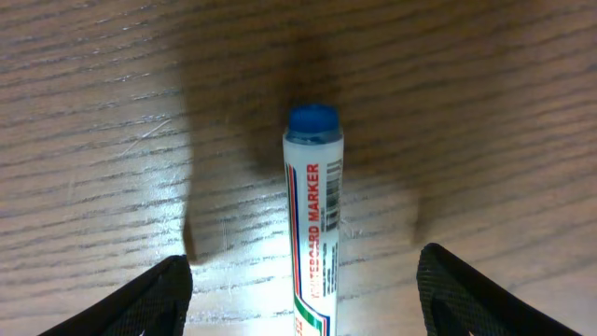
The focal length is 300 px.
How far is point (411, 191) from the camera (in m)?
0.097
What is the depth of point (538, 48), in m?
0.082
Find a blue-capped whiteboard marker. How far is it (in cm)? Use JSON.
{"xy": [313, 138], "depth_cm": 7.4}
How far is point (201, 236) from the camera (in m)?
0.101
